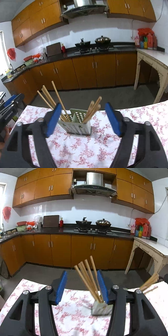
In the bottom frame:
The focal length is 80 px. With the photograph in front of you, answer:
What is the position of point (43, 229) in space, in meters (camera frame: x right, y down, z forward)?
(-0.878, -0.484, 1.522)

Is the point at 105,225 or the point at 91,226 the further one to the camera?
the point at 91,226

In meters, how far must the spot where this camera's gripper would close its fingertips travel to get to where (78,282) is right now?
1.273

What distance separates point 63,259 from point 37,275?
636 millimetres

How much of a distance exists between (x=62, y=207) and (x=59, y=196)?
0.335m

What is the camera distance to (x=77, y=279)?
1.363 metres

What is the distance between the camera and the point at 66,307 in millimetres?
313

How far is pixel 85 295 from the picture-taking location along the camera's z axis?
39.1cm

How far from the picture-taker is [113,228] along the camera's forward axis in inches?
71.32

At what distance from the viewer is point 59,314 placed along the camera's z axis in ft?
0.876

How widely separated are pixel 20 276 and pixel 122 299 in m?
1.777

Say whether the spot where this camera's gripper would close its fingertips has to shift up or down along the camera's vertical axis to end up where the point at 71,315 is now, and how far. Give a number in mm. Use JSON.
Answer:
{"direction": "down", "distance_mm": 253}

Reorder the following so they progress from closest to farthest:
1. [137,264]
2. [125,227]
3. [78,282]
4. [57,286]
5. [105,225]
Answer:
[57,286], [78,282], [105,225], [137,264], [125,227]

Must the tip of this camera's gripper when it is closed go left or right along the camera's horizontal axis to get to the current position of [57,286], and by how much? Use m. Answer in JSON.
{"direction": "left", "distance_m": 0.027}

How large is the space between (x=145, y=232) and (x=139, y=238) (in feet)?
1.847

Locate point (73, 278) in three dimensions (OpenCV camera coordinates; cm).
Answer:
(-18.6, 48.2, 139.3)

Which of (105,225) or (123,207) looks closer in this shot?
(105,225)

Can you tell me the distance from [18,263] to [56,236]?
1.071 m

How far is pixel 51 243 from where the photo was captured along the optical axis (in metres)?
1.385

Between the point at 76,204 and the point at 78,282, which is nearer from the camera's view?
the point at 78,282

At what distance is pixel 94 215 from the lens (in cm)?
170.8

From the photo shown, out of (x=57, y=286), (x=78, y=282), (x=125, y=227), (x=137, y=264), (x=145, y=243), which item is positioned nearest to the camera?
(x=57, y=286)

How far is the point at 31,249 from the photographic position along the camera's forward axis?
1443mm

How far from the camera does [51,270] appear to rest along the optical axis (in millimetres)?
1524

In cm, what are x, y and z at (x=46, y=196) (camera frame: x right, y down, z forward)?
(-74.7, -112.6, 119.4)

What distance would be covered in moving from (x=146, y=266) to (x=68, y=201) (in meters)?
2.573

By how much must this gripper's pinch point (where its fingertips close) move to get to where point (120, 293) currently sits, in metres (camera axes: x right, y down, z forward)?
(0.041, 0.008, -0.063)
